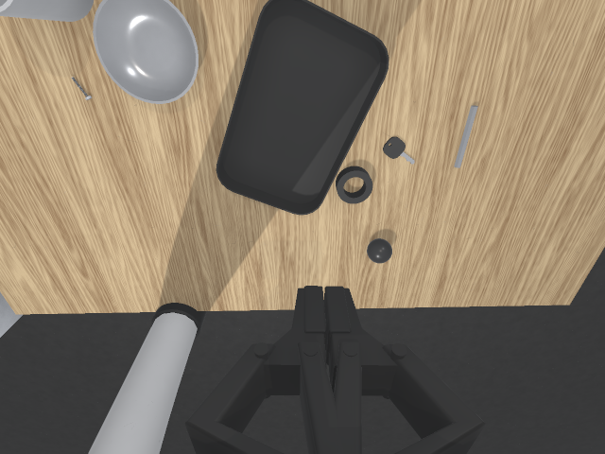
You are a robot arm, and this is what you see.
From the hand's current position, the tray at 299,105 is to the left.
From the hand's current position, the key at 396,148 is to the right.
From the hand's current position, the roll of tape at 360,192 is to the right.
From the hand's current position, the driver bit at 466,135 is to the right.
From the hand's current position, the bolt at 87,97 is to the left.
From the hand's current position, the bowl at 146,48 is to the left.
